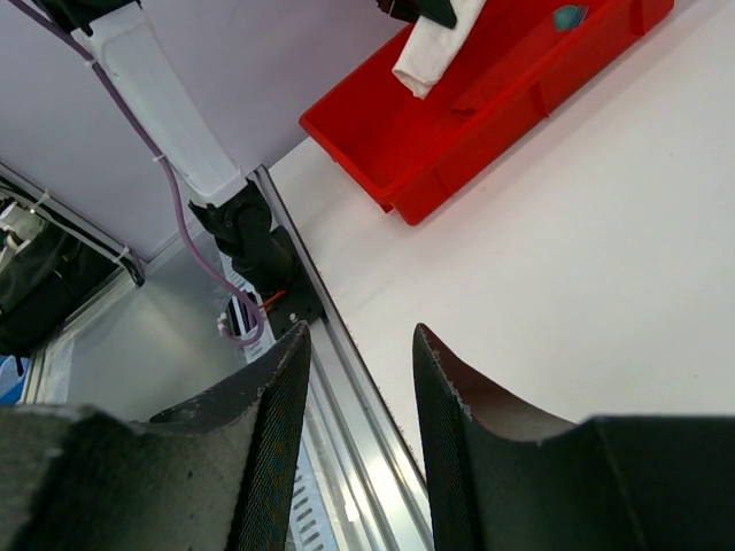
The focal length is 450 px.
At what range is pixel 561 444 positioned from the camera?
4.1cm

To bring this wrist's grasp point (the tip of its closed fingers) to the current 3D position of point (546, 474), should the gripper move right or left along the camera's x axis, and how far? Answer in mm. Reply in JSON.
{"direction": "right", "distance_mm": 21}

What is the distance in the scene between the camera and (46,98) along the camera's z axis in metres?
0.638

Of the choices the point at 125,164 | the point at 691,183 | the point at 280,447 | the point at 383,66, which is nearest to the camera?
the point at 280,447

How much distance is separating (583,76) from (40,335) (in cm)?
103.7

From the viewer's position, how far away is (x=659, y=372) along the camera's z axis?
324 mm

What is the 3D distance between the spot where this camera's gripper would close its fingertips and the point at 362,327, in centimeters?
34.6

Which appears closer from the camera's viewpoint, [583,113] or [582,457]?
[582,457]

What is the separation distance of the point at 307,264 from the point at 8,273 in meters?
0.664

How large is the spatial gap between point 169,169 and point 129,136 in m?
0.314

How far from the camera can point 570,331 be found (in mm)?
374

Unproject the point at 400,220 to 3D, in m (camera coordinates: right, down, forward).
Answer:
(0.038, -0.066, 0.553)

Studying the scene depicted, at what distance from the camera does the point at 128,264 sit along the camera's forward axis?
81.2 cm

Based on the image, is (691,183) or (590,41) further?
(590,41)

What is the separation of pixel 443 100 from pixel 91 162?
55.8 cm

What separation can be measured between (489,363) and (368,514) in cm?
16.5

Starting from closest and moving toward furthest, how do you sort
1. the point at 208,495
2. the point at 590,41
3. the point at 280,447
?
the point at 208,495 < the point at 280,447 < the point at 590,41

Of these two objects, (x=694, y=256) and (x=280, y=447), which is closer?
(x=280, y=447)

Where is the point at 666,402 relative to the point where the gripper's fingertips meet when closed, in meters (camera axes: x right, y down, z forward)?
(0.211, 0.071, 0.163)

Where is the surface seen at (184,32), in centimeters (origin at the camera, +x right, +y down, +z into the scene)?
(-27.5, -36.1, 66.3)

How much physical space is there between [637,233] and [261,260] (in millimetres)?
391

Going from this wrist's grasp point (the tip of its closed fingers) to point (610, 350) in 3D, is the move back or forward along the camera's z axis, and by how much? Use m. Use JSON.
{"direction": "forward", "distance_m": 0.200}

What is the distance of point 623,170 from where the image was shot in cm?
43.1

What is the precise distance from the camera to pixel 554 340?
0.376 m

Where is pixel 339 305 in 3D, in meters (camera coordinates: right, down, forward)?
(-0.035, 0.036, 0.528)

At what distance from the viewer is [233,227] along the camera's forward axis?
0.501 meters

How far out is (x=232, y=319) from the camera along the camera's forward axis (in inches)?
24.32
